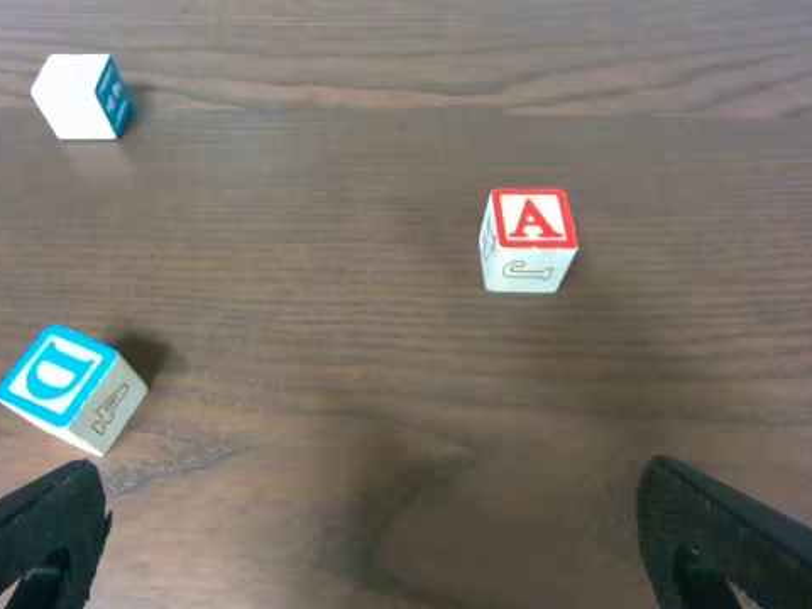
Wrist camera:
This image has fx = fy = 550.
the cube at (80, 92) distance (gripper tips) (inches) = 9.6
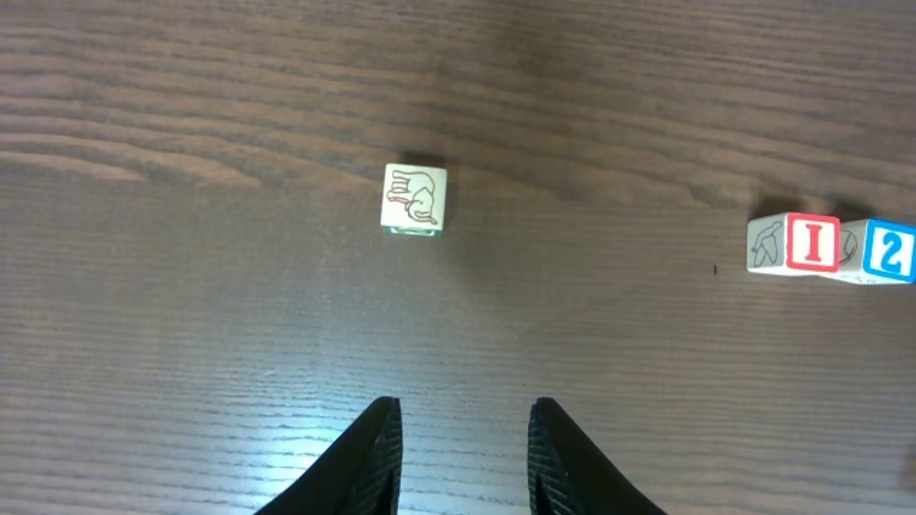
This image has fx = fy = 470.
the cube at (876, 241) distance (gripper tips) (inches) = 10.3
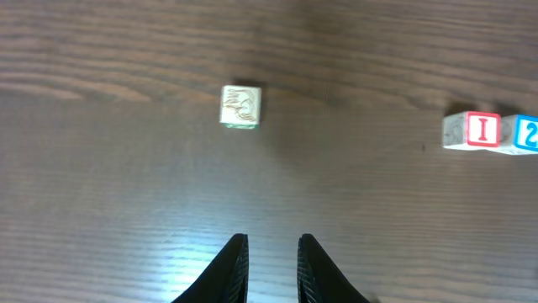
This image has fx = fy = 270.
the cube at (518, 124) distance (gripper tips) (inches) = 10.1
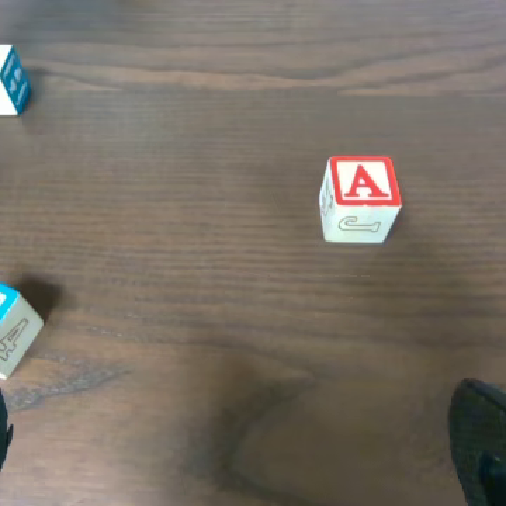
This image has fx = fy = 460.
the cube at (360, 203) distance (gripper tips) (inches) = 5.3
